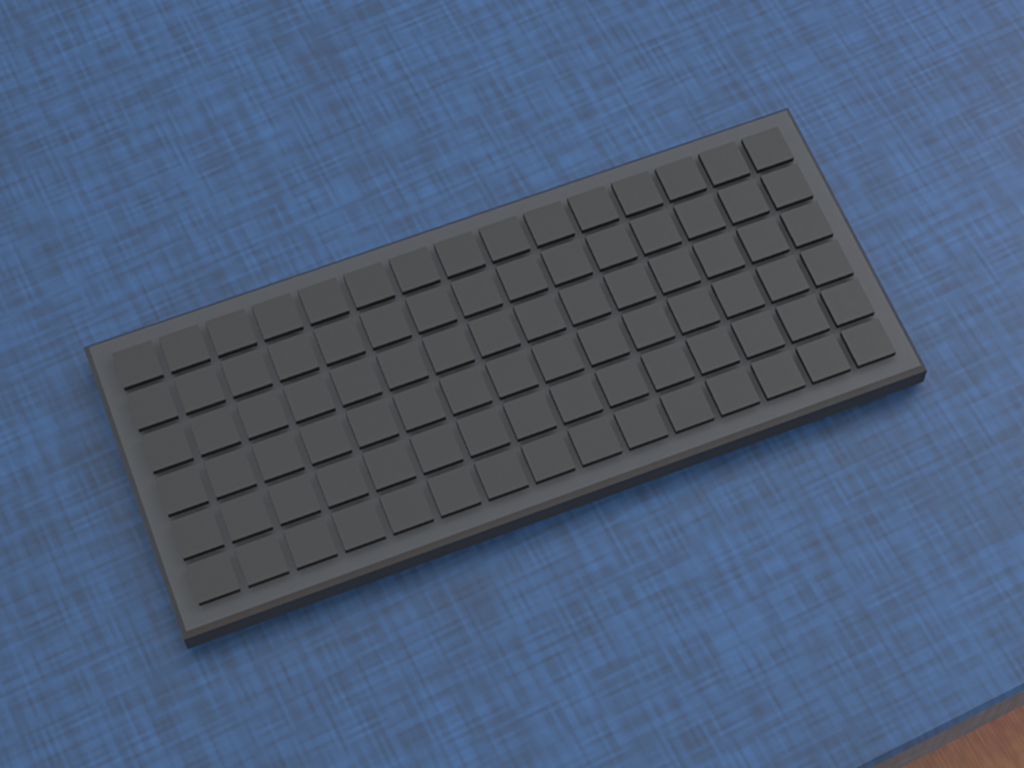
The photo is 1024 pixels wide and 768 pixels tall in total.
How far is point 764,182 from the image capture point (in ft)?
3.00

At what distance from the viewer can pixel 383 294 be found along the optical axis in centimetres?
89.2

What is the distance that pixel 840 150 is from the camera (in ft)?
3.08

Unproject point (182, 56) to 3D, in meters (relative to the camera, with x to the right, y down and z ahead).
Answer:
(-0.140, -0.139, 0.965)

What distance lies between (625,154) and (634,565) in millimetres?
182

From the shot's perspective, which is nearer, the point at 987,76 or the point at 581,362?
the point at 581,362

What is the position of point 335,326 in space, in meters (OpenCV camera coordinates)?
(-0.069, -0.022, 0.886)

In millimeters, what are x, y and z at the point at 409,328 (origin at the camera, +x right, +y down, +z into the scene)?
(-40, -22, 889)

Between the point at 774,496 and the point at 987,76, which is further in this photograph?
the point at 987,76

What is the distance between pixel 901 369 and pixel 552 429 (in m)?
0.14

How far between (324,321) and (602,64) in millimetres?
172

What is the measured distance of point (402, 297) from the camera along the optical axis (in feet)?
2.94

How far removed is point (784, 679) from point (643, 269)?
0.17 meters

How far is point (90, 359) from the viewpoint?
0.89 metres

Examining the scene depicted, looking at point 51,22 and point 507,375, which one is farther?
point 51,22

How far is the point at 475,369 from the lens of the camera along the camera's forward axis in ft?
2.88

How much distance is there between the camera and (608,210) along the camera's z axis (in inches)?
35.75

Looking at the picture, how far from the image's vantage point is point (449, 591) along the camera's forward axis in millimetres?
854

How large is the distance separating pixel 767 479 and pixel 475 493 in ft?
0.37

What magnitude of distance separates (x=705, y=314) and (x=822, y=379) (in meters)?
0.05

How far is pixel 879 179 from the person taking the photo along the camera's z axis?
3.060 feet
